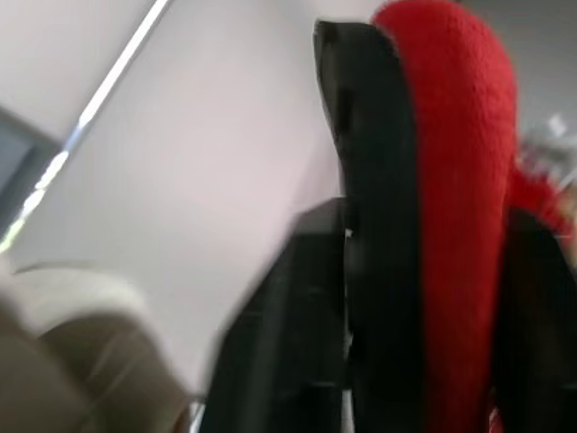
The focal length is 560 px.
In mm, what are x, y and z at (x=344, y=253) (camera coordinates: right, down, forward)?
(8, 5, 80)

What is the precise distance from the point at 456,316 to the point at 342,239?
0.069ft

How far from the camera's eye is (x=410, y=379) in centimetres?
7.4

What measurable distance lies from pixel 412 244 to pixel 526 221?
23 mm

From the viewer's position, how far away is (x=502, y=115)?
0.07 meters

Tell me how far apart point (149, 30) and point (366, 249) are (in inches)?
46.29

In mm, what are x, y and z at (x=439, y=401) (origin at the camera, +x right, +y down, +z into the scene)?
(20, 24, 73)

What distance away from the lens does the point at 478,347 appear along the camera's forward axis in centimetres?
7.1

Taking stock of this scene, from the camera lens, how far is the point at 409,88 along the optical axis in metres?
0.07

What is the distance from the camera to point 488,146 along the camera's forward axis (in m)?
0.07

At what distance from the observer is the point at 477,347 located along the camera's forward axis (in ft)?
0.23

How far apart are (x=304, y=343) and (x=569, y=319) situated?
3.1 cm

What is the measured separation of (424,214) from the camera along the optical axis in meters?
0.07

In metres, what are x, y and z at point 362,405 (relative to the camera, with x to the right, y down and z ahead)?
(0.010, 0.025, 0.075)

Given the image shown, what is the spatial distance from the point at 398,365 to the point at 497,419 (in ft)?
0.05

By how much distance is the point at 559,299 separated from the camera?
0.215 feet

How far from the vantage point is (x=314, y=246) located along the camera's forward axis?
0.08m
